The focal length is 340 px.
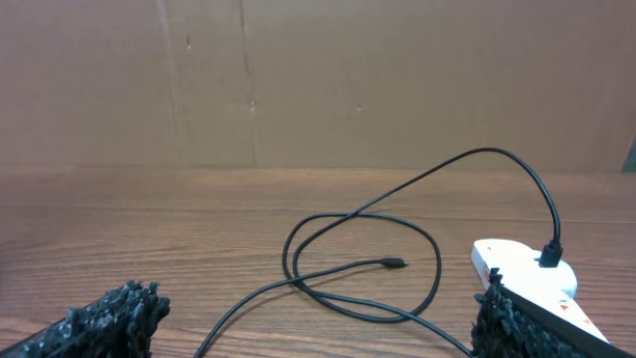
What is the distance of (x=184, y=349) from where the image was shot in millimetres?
293

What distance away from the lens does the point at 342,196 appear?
535 mm

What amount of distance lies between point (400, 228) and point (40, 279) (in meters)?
0.432

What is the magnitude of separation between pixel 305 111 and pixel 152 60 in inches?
11.10

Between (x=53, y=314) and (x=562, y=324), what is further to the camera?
(x=53, y=314)

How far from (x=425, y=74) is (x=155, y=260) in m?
0.490

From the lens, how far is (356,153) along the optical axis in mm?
626

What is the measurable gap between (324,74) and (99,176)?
45.9 centimetres

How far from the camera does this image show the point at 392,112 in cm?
59.1

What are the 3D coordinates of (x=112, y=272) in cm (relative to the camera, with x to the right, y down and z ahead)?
(-23.6, 10.7, 38.5)

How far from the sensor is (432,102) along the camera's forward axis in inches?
22.82

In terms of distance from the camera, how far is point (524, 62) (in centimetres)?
54.2

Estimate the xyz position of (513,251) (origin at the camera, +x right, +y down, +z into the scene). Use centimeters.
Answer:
(21.1, 7.9, 36.0)

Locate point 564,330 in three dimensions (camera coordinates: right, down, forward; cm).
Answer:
(4.9, 3.0, 6.6)

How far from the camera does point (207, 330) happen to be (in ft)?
1.019

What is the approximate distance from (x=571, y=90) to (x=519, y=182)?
0.564 feet

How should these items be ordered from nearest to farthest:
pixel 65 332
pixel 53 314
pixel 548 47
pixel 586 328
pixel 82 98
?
pixel 65 332, pixel 586 328, pixel 53 314, pixel 548 47, pixel 82 98

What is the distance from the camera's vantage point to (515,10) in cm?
51.2

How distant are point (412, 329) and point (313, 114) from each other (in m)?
0.402

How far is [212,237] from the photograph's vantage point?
0.444 m

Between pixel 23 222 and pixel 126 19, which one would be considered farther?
pixel 126 19

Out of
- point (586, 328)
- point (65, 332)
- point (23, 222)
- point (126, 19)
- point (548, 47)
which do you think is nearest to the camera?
point (65, 332)
